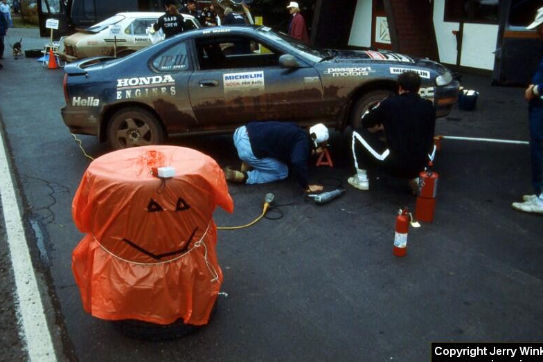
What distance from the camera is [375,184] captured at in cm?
561

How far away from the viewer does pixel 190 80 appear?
6.17 m

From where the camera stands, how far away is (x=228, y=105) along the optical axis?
621 centimetres

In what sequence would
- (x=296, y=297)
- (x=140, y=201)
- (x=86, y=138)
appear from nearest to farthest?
(x=140, y=201)
(x=296, y=297)
(x=86, y=138)

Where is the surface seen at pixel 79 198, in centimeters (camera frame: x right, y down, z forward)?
(-108, 10, 286)

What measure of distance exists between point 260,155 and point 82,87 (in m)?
2.50

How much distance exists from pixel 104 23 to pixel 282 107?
8562 millimetres

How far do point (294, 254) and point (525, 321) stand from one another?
5.57 ft

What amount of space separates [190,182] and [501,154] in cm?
502

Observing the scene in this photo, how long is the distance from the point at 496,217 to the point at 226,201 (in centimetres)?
291

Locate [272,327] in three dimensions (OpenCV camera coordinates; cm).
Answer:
(1, 92, 319)

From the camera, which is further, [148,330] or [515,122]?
[515,122]

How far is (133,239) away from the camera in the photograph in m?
2.81

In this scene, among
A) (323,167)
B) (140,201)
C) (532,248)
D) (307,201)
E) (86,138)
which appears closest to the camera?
(140,201)

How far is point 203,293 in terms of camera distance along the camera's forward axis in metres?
3.05

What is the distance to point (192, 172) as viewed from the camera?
2849mm

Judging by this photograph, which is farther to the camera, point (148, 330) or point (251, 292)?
point (251, 292)

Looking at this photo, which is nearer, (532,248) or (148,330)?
(148,330)

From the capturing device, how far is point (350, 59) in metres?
6.35

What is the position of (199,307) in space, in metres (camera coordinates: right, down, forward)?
(-0.43, 0.76, 3.06)

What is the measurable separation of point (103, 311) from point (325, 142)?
3237mm

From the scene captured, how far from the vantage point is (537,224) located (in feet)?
15.0

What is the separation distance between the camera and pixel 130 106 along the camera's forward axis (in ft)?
20.8
